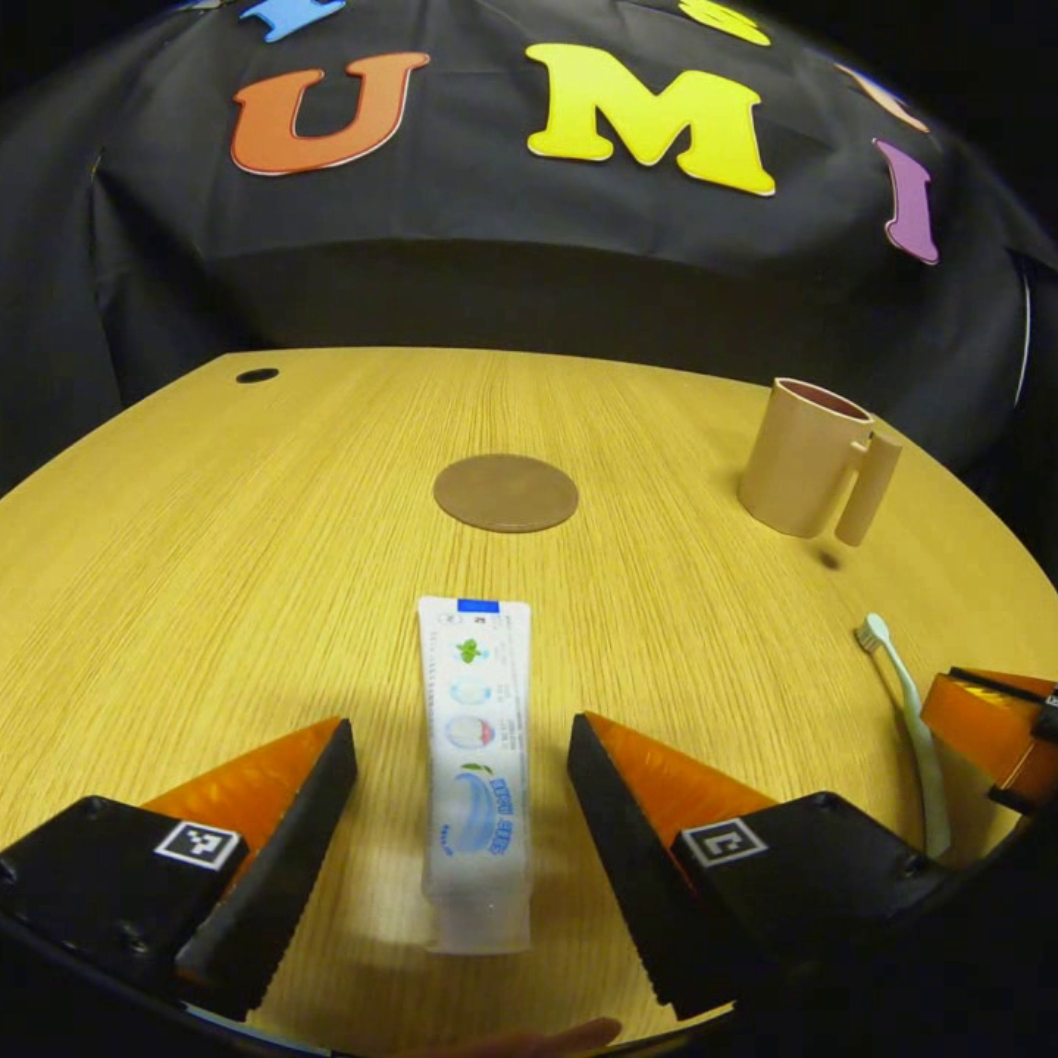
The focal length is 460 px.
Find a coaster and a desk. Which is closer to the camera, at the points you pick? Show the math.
Coaster: pixel (506, 494), depth ≈ 29.0 cm
Desk: pixel (152, 588), depth ≈ 20.2 cm
Comparison: 20.2 < 29.0
Answer: desk
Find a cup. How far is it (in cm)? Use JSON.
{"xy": [804, 459], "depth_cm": 23.0}
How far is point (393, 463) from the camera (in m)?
0.32
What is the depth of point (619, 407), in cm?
43.1
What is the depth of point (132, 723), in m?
0.14
